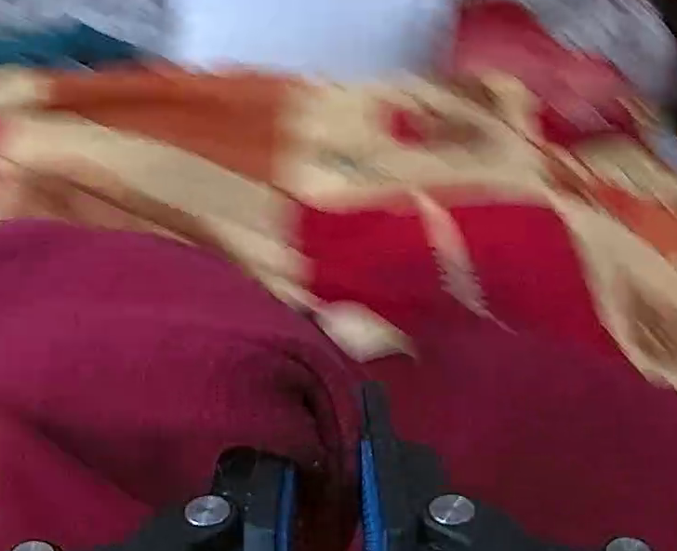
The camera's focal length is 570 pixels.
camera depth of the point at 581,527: 253 mm
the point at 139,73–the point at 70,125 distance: 96 mm
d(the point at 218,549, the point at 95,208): 329 mm
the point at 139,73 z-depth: 479 mm
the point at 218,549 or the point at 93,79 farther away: The point at 93,79
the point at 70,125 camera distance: 417 mm
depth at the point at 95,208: 356 mm
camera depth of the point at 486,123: 561 mm
